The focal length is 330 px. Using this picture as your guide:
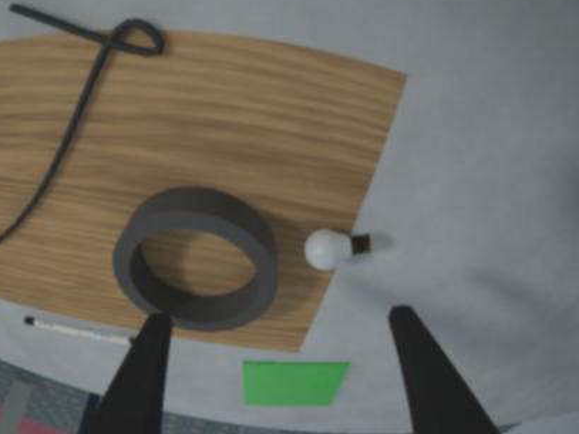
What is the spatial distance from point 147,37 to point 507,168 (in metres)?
0.20

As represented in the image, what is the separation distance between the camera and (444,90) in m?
0.14

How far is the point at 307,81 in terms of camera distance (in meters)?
0.14

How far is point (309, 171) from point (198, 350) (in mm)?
187

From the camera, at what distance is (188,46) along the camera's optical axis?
0.426 feet

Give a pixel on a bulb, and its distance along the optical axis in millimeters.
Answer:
(335,248), 174 millimeters

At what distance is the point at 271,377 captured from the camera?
0.28 metres

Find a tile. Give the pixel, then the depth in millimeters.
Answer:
(292,383), 293 millimeters

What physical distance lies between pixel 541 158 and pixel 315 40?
0.502ft

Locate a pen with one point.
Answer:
(80, 330)

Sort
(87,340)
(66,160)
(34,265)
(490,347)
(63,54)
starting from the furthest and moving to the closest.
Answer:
(490,347) → (87,340) → (34,265) → (66,160) → (63,54)

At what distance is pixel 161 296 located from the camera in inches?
7.91

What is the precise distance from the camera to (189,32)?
126 mm

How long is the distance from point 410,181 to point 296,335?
14.8 cm

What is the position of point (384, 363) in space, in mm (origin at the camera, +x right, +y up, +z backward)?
(93, -136, -284)

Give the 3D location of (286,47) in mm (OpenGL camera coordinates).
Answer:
(0, 75, -134)

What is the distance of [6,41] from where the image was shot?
0.11 m

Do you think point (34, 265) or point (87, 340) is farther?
point (87, 340)

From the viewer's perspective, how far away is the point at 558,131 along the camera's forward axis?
154 mm

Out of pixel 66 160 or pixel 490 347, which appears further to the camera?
pixel 490 347
